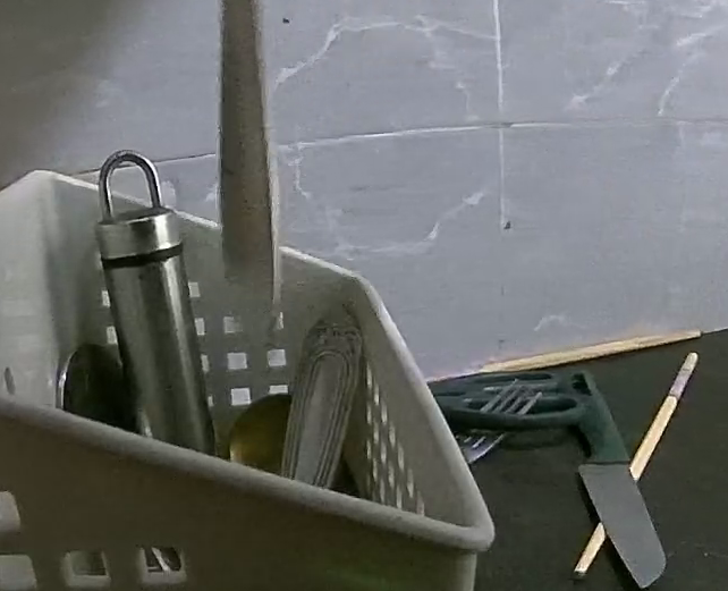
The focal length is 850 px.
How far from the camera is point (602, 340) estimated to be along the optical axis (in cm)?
51.6

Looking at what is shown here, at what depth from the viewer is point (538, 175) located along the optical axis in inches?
18.29

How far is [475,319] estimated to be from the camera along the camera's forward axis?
477mm

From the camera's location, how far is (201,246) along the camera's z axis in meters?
0.192

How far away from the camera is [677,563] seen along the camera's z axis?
31.4 centimetres

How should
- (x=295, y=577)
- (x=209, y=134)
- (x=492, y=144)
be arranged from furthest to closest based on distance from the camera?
(x=492, y=144) > (x=209, y=134) > (x=295, y=577)

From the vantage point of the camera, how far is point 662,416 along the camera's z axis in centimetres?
43.3

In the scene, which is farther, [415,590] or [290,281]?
[290,281]

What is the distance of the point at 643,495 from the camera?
0.363 m

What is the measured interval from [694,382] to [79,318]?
39.0 cm

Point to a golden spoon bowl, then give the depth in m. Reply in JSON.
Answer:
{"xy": [262, 431], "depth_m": 0.190}

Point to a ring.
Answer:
[108, 185]

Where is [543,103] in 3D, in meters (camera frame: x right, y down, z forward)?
(0.100, -0.106, 0.453)

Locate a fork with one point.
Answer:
[483,442]

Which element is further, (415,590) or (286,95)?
(286,95)

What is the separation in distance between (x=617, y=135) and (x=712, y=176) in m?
0.085

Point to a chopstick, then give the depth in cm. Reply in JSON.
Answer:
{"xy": [637, 461], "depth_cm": 38.9}

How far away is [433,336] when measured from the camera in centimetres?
47.0

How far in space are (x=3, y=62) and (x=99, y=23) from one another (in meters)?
0.047

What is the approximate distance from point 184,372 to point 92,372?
20mm

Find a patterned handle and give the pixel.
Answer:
(324,391)

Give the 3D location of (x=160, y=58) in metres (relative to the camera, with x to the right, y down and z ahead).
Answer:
(-0.090, -0.111, 0.374)
